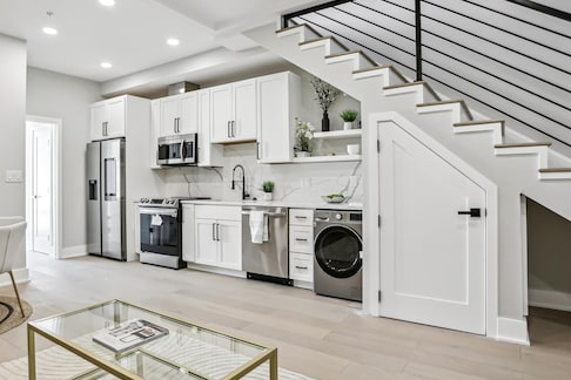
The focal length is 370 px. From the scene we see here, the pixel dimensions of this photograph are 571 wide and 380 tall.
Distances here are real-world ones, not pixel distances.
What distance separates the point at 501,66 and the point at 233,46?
2.77m

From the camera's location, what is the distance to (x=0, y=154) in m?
3.95

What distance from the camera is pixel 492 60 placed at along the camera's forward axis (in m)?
3.66

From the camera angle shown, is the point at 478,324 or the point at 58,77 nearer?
the point at 478,324

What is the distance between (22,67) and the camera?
4.11 m

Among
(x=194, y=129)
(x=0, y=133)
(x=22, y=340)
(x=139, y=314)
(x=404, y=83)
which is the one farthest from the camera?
(x=194, y=129)

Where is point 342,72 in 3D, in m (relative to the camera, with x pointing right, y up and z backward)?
(0.51, 1.08, -3.41)

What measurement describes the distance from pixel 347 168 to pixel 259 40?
175 cm

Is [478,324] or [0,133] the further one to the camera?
[0,133]

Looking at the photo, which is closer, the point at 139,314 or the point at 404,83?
the point at 139,314

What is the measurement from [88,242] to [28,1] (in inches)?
143

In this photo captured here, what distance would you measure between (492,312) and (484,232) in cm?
58

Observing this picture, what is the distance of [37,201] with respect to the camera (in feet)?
18.9

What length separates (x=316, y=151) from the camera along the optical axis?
4.58 meters

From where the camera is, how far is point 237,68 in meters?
4.88

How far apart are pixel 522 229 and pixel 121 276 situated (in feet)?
13.5

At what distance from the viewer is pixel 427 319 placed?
121 inches

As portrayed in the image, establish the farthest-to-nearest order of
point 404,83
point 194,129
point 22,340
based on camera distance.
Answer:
point 194,129
point 404,83
point 22,340

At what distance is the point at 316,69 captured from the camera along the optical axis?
3546 mm

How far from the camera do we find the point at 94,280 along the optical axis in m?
4.17

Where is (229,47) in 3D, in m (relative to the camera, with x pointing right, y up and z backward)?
(-0.67, 1.70, -4.33)

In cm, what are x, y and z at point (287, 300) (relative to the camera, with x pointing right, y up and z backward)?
(1, -108, -365)

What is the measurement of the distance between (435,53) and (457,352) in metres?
2.88
